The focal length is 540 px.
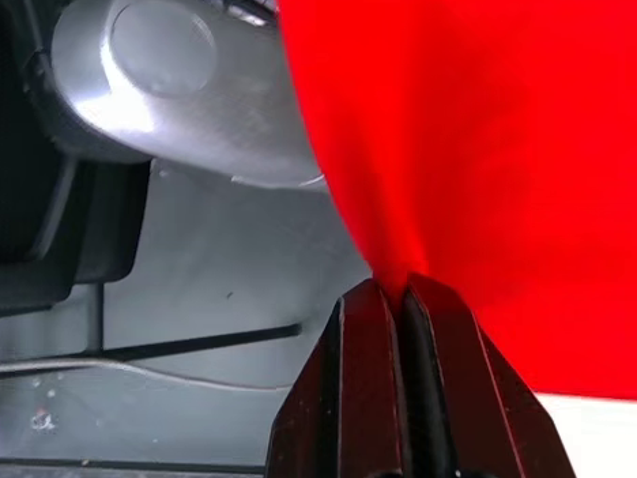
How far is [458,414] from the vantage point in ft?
0.198

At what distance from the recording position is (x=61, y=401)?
1.028 meters

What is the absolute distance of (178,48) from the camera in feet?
0.950

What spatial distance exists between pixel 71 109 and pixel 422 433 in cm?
27.6

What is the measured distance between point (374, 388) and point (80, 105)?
0.882 ft

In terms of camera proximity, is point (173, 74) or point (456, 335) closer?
point (456, 335)

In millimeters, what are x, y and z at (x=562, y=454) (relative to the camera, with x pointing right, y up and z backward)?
(28, -25, -59)

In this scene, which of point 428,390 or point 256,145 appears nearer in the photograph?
point 428,390

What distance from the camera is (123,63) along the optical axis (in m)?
0.272

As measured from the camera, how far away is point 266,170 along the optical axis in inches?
13.81

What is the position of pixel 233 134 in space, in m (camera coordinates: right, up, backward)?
(-0.049, 0.061, -0.318)

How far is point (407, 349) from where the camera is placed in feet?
0.254

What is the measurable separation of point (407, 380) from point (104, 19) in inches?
10.51

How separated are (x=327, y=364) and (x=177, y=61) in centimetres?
25.6

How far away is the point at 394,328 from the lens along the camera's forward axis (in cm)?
7.4

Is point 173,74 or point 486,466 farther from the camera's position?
point 173,74

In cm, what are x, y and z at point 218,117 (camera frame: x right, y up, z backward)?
(-5.6, 6.9, -30.8)

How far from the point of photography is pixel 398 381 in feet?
0.219

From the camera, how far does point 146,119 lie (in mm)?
285
